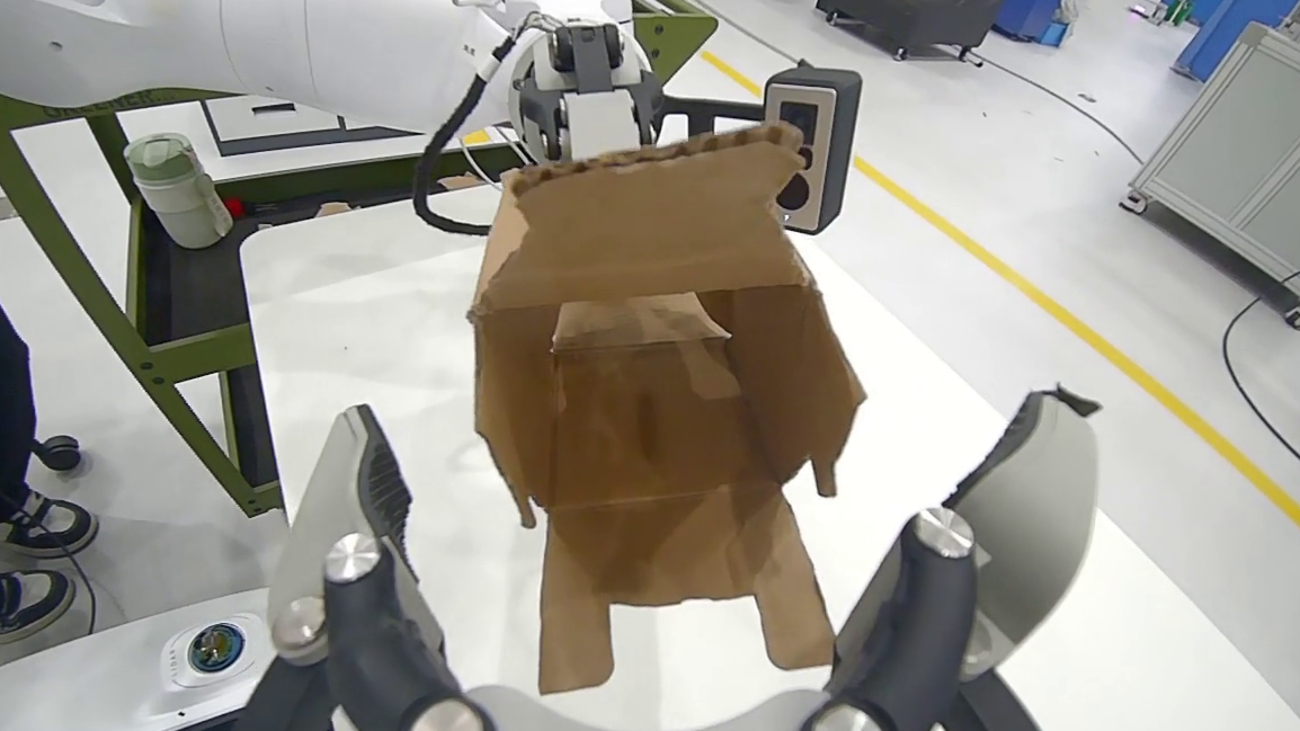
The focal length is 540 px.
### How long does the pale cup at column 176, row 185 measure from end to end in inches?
About 6.1 inches.

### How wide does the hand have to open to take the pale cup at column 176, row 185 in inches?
Maybe 3.2 inches.

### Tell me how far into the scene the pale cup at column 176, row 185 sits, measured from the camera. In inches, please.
The depth is 26.5 inches.

